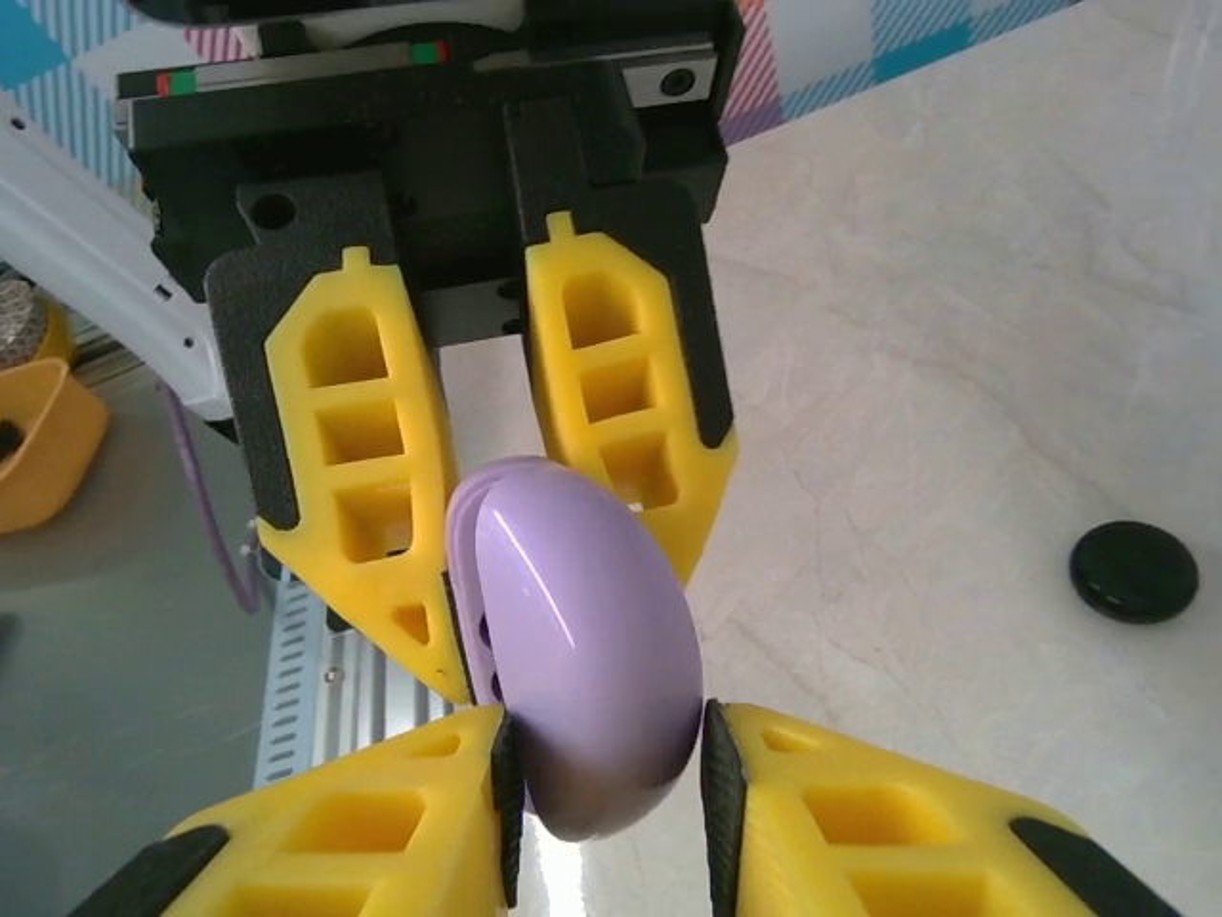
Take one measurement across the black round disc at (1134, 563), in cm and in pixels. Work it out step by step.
True span ≈ 4.7 cm
Edges: (1134, 522), (1134, 623)
Span in the image = 623 − 522 = 101 px
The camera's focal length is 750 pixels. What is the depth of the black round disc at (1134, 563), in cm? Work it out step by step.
Distance from the camera = focal length × true span / span in the image = 750 × 4.7 / 101 = 34.9 cm
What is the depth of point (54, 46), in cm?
53.7
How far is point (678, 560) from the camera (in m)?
0.109
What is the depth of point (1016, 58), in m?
0.589
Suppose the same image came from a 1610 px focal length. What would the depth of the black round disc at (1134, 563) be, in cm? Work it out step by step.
Distance from the camera = focal length × true span / span in the image = 1610 × 4.7 / 101 = 74.9 cm
